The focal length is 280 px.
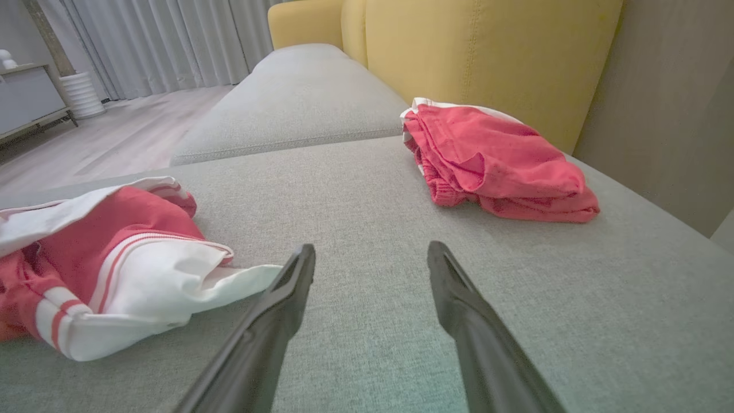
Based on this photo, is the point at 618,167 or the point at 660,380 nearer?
the point at 660,380

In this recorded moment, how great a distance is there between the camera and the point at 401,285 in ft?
0.60

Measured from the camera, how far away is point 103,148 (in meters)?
1.69

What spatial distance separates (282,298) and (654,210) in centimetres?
33.3

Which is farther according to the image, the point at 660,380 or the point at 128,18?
the point at 128,18

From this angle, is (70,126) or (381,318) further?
(70,126)

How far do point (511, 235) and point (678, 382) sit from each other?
0.399 feet

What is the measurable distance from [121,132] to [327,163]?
2.44 meters

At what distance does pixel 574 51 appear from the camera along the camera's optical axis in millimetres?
485

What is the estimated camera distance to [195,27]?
9.298 ft

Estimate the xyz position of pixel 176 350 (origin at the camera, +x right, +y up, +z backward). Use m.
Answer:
(-0.108, -0.068, -0.157)

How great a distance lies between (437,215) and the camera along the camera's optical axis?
23.9cm

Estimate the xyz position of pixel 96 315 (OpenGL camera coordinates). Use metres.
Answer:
(-0.130, -0.041, -0.130)

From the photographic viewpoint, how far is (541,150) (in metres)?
0.27

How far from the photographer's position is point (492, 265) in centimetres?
19.5

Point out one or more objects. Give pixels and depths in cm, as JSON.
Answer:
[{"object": "yellow backrest", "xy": [487, 51], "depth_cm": 47.7}]

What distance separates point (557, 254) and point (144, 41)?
4.11 meters

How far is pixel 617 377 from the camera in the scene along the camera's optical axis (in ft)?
0.45
